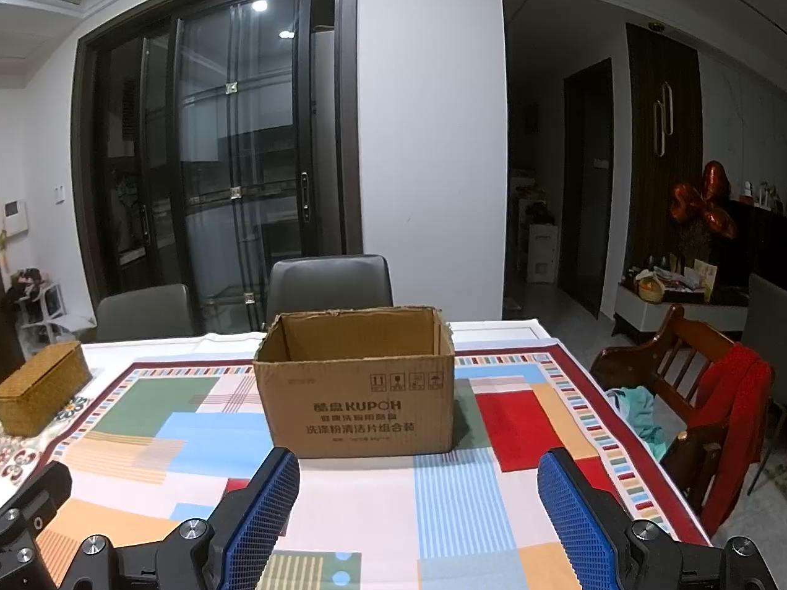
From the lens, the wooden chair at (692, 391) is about 692 millimeters away.
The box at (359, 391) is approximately 226 millimeters in width.
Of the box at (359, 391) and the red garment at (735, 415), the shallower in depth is the box.
